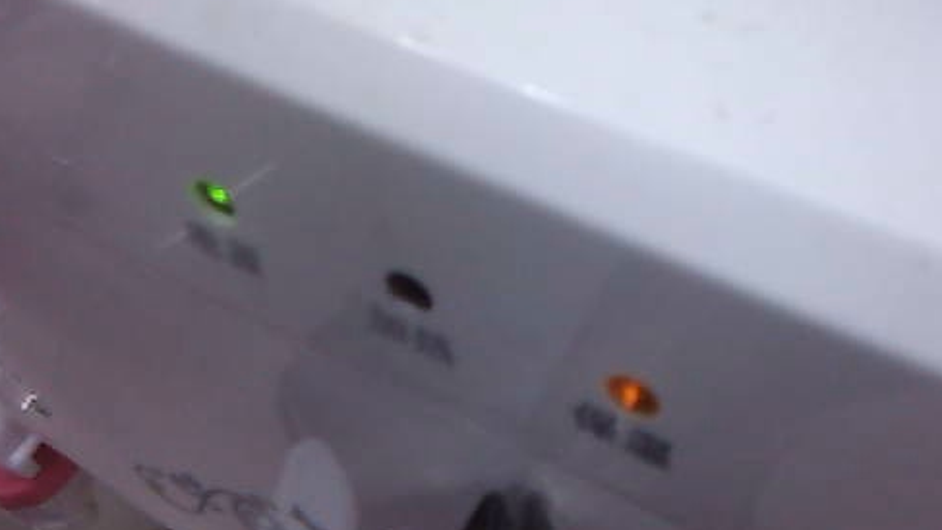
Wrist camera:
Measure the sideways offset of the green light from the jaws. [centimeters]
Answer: 3.0 cm to the left.
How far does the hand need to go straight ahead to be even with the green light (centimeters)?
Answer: 1.4 cm.
